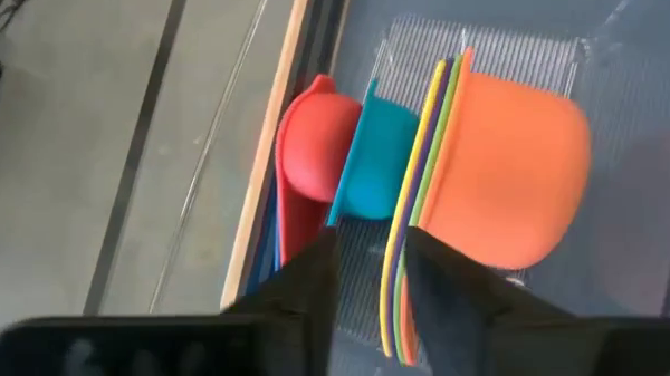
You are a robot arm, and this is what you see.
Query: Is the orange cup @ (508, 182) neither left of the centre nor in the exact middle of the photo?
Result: yes
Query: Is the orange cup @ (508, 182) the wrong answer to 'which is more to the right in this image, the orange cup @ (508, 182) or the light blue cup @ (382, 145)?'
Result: no
